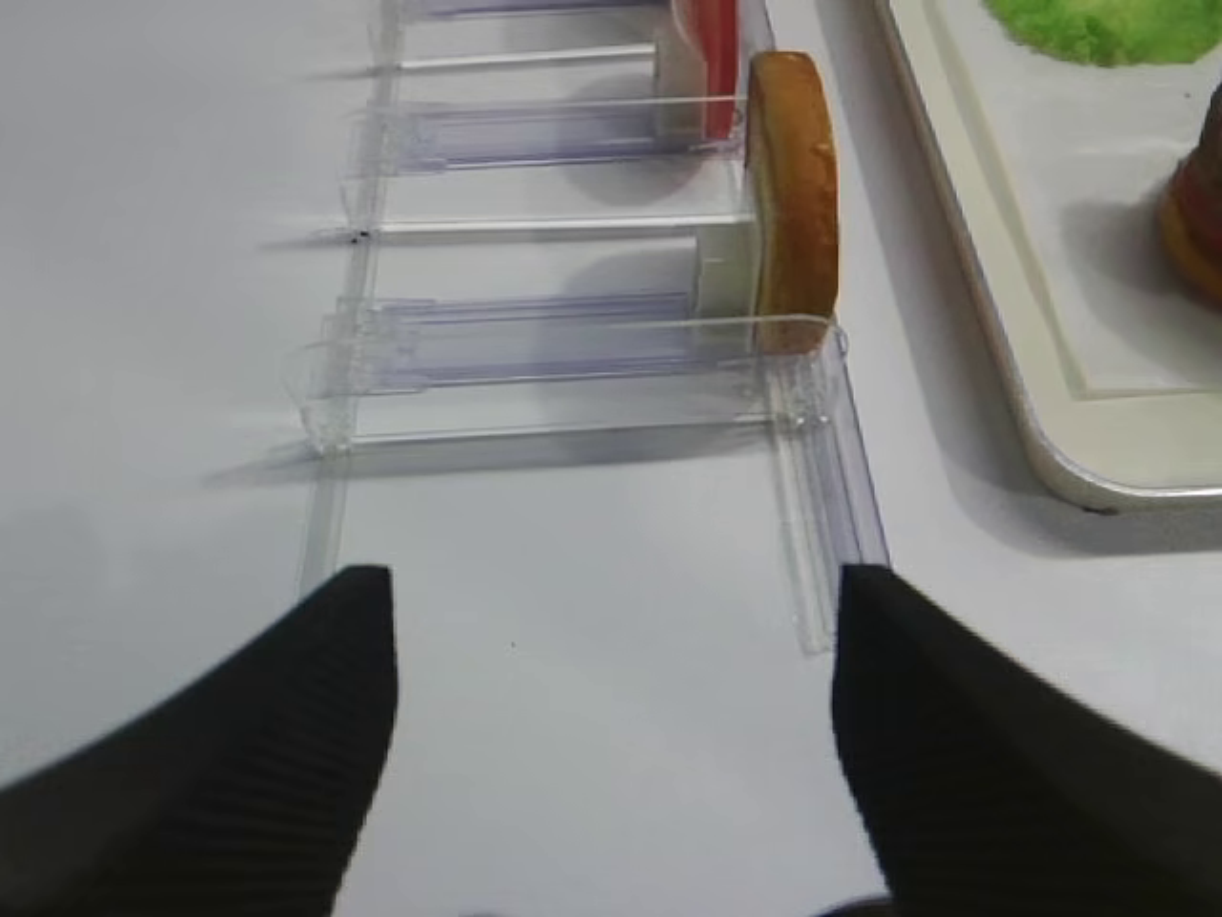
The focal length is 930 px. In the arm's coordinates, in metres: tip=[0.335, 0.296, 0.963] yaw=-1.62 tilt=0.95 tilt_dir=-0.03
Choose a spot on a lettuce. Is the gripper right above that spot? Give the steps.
Lettuce: at (1110, 33)
Spot straight below the gripper: (625, 846)
Error right in the picture ≈ 0.216 m
Error up in the picture ≈ 0.321 m
Picture right, in the arm's axes = (cos(yaw), sin(yaw)) = (cos(-1.62), sin(-1.62)) = (-0.049, -0.999)
Picture up, in the arm's axes = (-sin(yaw), cos(yaw)) = (0.999, -0.049)
Move = error right × picture right + error up × picture up = 0.216 × (-0.049, -0.999) + 0.321 × (0.999, -0.049) = (0.310, -0.232) m
Target = tip + move = (0.335, 0.296) + (0.310, -0.232) = (0.645, 0.064) m
Length of the move = √(0.310² + (-0.232)²) = 0.387 m
Lined up (within 0.02 m)? 0.387 ≥ 0.02, so no
